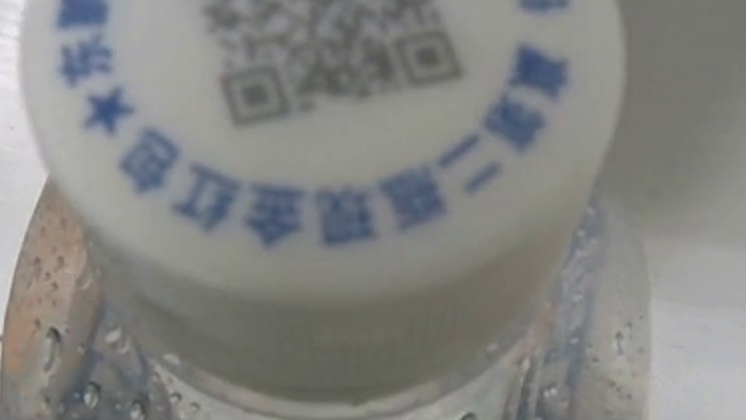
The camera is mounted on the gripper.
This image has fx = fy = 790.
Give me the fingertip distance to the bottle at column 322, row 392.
8.1cm.
